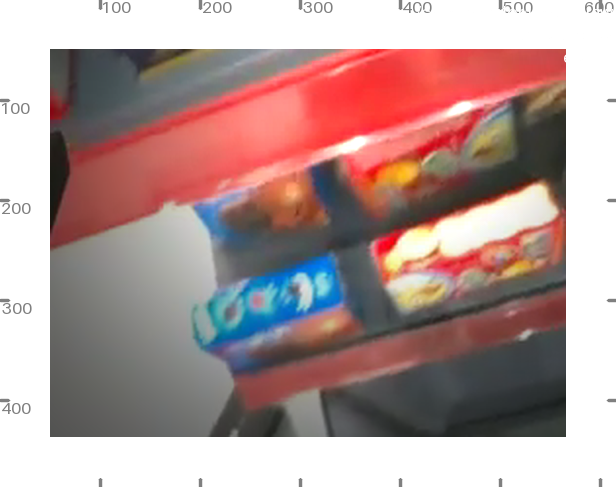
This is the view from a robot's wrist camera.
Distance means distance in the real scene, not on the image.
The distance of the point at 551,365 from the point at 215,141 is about 810 mm.
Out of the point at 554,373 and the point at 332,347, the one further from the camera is the point at 554,373.
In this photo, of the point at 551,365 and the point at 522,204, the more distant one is the point at 551,365.
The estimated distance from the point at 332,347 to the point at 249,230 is 140 mm.
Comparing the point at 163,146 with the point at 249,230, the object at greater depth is the point at 249,230.
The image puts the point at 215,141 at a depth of 246 mm.
